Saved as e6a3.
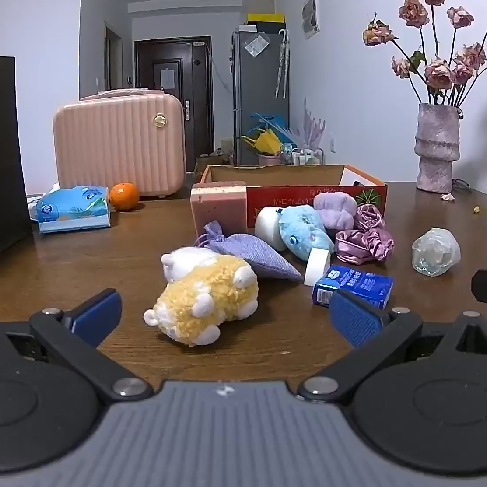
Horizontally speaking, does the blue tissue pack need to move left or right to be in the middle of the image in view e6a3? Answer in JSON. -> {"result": "left"}
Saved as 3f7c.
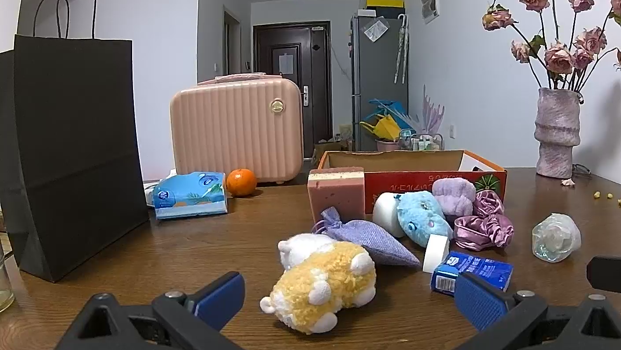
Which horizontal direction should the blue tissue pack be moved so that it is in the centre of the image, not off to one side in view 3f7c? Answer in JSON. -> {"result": "right"}
